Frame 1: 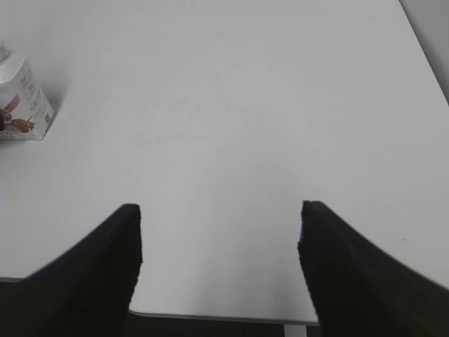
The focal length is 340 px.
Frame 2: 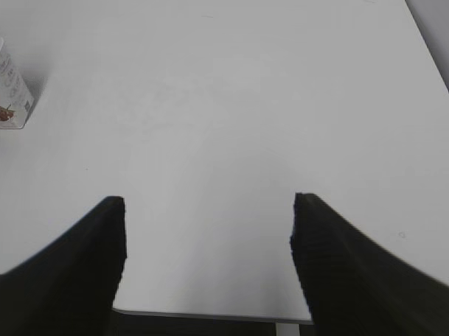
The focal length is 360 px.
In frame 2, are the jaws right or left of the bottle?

right

